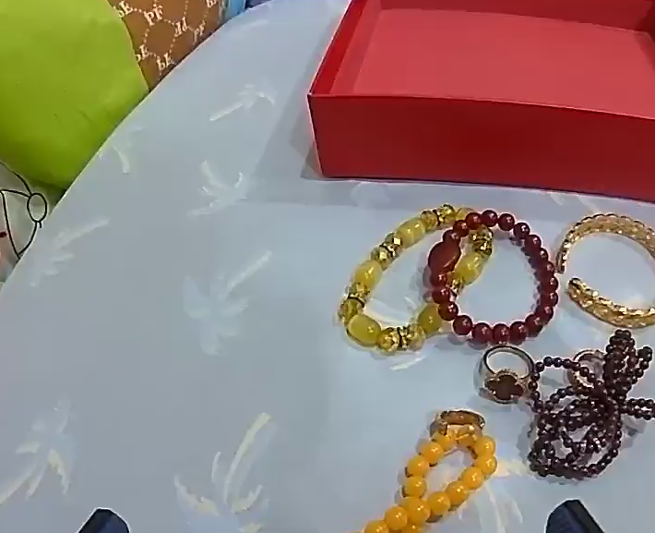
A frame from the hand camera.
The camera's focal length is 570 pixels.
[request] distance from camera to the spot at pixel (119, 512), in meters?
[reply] Approximately 0.18 meters.
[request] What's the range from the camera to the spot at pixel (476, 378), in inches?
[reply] Approximately 8 inches.
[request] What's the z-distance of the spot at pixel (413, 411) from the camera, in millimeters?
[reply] Approximately 194 millimeters.
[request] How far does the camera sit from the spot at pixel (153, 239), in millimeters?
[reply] Approximately 271 millimeters.
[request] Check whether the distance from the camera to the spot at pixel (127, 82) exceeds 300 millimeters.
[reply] Yep.
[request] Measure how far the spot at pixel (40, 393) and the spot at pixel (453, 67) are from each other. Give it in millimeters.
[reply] Approximately 308 millimeters.
